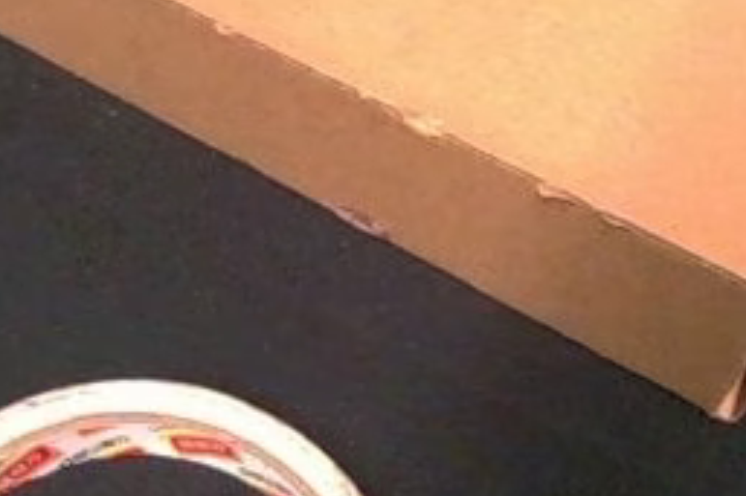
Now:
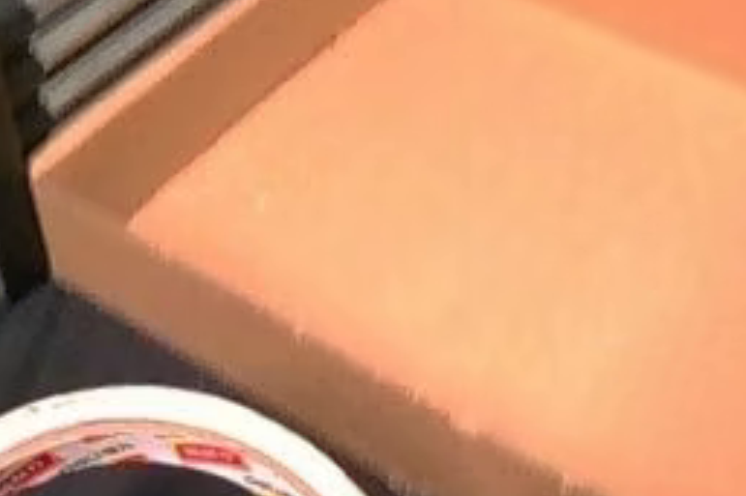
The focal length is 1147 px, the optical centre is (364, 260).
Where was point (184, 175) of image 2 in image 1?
out of view
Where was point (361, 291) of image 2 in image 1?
[299, 10]
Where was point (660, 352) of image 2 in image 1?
[644, 70]
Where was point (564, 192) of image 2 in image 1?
out of view
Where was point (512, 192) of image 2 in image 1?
out of view
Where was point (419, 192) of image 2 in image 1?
out of view
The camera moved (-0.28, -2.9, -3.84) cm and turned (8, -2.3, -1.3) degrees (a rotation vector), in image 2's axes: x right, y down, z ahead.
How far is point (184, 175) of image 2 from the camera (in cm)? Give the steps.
Same point in image 1: out of view, so can't triangulate
Estimated depth ≈ 33.8 cm
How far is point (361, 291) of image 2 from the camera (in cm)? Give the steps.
Same point in image 1: (299, 10)
Lens distortion: small
With the camera's turn undone = (299, 10) rotated by (-8, 2.3, 1.3) degrees = (350, 173)
Shift in y = 173 - 291 = -118 px
Pixels from centre = 173 - 260 = -87 px
Depth = (focal length * move down - pixels from centre * move ahead) / shift = (1147 * (-2.9) - (-87) * (-3.84)) / (-118) = (-3326.3 - 334.08) / (-118) = -3660.38 / (-118) = 31.0 cm
